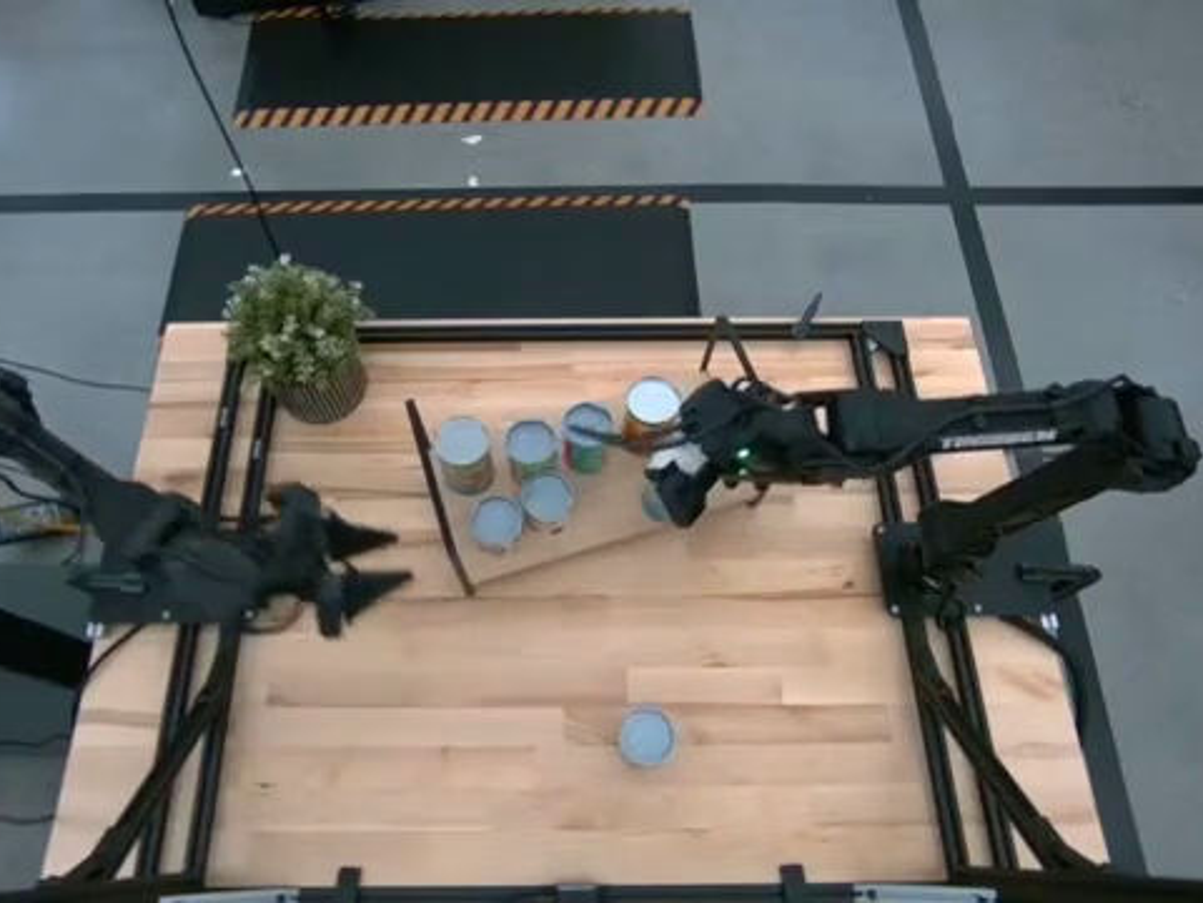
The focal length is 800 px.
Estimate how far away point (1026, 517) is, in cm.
82.4
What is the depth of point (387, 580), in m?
0.775
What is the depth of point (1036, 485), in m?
0.797
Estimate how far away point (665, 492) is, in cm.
79.9
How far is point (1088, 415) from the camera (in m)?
0.653
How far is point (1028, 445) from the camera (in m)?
0.682
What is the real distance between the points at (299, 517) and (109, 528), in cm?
16.8
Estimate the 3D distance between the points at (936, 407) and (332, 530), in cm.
59.8
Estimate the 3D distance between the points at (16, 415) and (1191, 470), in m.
1.054
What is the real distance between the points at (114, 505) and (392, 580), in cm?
26.2
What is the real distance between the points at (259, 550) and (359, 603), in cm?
10.7
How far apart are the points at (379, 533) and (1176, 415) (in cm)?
75.3
